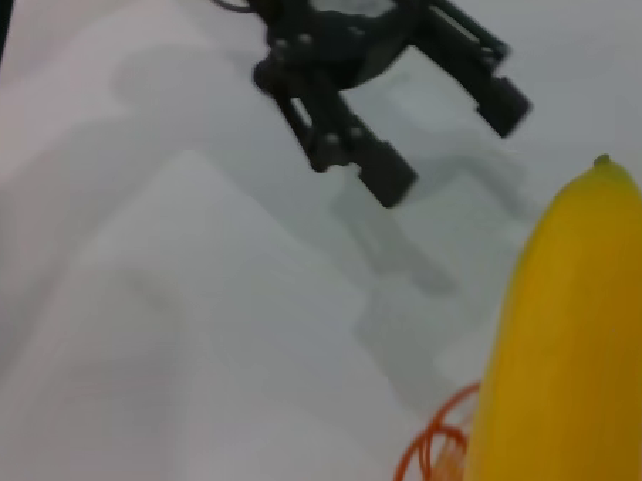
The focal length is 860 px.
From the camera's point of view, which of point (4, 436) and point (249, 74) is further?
point (249, 74)

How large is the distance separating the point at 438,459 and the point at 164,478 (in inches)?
4.31

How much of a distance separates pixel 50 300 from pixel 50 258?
0.027 metres

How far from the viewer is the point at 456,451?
0.311 meters

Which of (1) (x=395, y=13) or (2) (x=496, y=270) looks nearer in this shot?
(1) (x=395, y=13)

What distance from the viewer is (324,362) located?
376 millimetres

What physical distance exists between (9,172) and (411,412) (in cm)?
26.1

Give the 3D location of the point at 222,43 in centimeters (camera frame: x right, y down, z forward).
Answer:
(-6.2, -12.5, 54.4)

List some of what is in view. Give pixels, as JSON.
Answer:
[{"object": "banana", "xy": [570, 362]}]

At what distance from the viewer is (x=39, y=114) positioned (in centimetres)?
50.6

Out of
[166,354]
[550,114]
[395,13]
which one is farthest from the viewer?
[550,114]

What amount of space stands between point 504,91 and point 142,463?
210 mm

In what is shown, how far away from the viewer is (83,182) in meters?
0.464

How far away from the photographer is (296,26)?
32.0 centimetres

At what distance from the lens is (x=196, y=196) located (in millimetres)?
451

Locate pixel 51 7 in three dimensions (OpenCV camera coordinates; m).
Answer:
(-0.179, -0.156, 0.582)

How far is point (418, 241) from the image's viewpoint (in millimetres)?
419

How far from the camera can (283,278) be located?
409 millimetres
